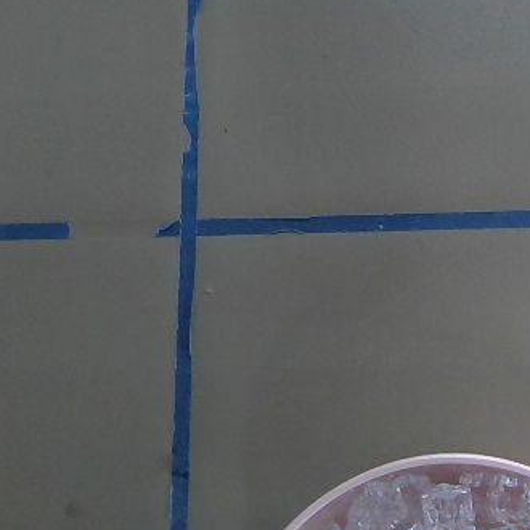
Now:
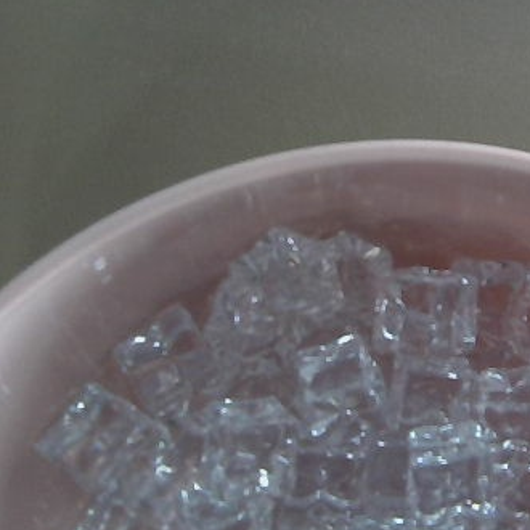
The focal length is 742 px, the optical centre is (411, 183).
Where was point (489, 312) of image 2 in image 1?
[479, 502]
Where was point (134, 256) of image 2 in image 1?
[316, 515]
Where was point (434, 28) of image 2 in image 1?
[434, 338]
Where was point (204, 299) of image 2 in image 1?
[344, 518]
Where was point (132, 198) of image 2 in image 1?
[294, 458]
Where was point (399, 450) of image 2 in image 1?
out of view
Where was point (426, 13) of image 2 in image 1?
[429, 331]
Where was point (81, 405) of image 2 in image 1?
out of view
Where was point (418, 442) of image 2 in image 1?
out of view
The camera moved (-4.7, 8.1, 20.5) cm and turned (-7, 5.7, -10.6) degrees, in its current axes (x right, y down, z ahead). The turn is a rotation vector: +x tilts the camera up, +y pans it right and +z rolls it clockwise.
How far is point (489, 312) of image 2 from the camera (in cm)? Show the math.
Same point in image 1: (479, 502)
Lens distortion: small
With the camera's turn undone = (479, 502) rotated by (7, -5.7, 10.6) degrees = (355, 400)
Parallax in x = 355 - 489 = -134 px
Pixels from centre = 355 - 411 = -56 px
Depth = (focal length * move right - pixels from centre * move ahead) / parallax = (742 * (-4.7) - (-56) * 20.5) / (-134) = (-3487.4 - (-1148)) / (-134) = -2339.4 / (-134) = 17.5 cm
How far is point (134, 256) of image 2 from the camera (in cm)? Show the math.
Same point in image 1: (316, 515)
Lens distortion: small
With the camera's turn undone = (316, 515) rotated by (7, -5.7, 10.6) degrees = (196, 389)
Parallax in y = 389 - 256 = 133 px
Pixels from centre = 389 - 183 = 206 px
Depth = (focal length * move down - pixels from centre * move ahead) / parallax = (742 * 8.1 - 206 * 20.5) / 133 = (6010.2 - 4223) / 133 = 1787.2 / 133 = 13.4 cm
